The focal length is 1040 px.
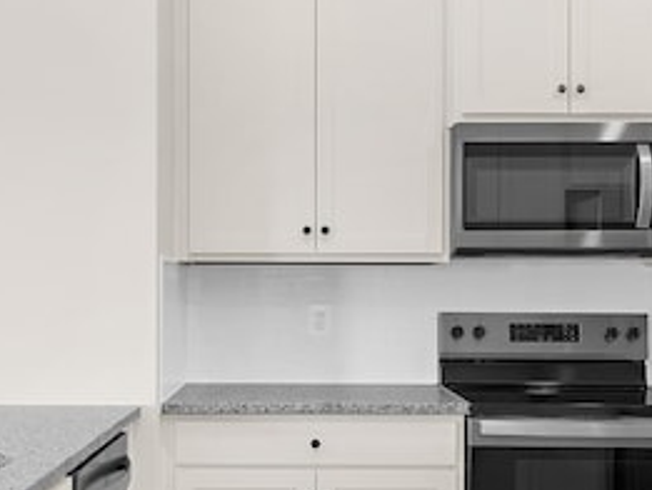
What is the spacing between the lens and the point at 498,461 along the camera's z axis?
3.01 metres

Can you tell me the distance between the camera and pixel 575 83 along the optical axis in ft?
10.7

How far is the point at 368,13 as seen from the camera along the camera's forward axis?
3335 mm

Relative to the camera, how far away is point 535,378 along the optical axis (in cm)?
358

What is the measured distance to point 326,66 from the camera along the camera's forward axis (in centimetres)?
332

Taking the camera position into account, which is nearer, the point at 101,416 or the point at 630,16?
the point at 101,416

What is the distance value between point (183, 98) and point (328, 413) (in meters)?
1.09

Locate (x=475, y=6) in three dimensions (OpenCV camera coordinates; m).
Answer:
(0.46, -0.73, 3.28)

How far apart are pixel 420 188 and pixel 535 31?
593 millimetres

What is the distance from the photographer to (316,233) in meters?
3.29

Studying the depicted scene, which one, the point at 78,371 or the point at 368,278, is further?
the point at 368,278

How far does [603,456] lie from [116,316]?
1464 millimetres

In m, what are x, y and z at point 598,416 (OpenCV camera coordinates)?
(0.80, 0.50, 3.03)

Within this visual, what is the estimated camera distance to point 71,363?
2.89 meters

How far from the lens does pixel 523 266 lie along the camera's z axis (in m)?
3.63

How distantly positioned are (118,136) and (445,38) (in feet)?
3.57

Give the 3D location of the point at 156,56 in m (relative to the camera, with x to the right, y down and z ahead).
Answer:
(-0.48, -0.52, 2.95)

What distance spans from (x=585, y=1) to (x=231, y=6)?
1.10m

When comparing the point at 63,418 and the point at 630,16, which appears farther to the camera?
the point at 630,16

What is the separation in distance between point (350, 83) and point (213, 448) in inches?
47.8

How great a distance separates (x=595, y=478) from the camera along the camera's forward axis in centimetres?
301
